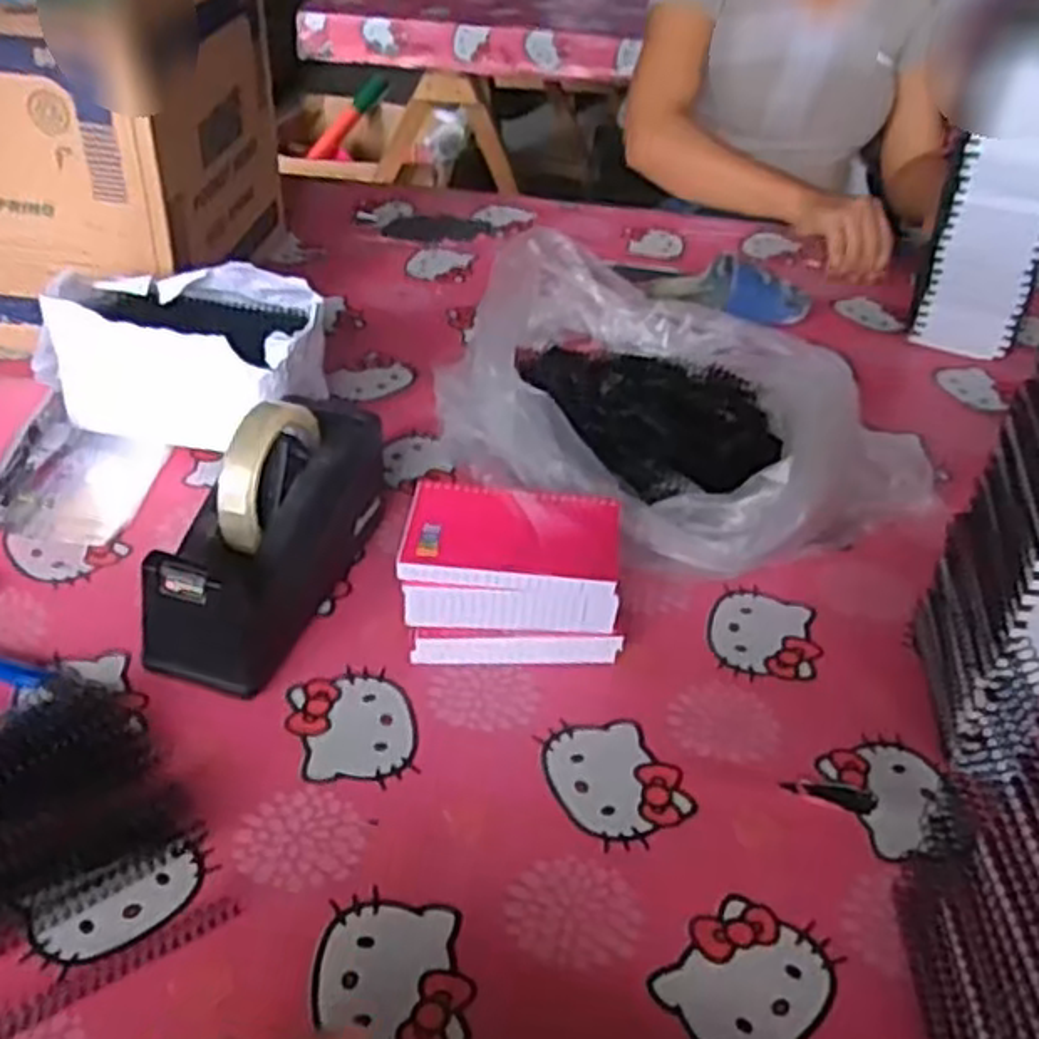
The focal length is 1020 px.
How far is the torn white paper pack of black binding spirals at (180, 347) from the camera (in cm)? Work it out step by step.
Opposite edges: (33, 365), (324, 354)
Actual size ≈ 22.6 cm
Size in pixels = √((324 − 33)² + (365 − 354)²) = 291 px
Distance = focal length × actual size ÷ size in pixels = 1020 × 22.6 ÷ 291 = 79.2 cm
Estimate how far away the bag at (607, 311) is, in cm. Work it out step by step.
Opposite edges: (477, 304), (934, 503)
Actual size ≈ 38.9 cm
Size in pixels = √((934 − 477)² + (503 − 304)²) = 498 px
Distance = focal length × actual size ÷ size in pixels = 1020 × 38.9 ÷ 498 = 79.7 cm
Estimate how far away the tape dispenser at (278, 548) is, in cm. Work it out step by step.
Opposite edges: (359, 406), (166, 676)
Actual size ≈ 21.0 cm
Size in pixels = √((359 − 166)² + (676 − 406)²) = 332 px
Distance = focal length × actual size ÷ size in pixels = 1020 × 21.0 ÷ 332 = 64.5 cm
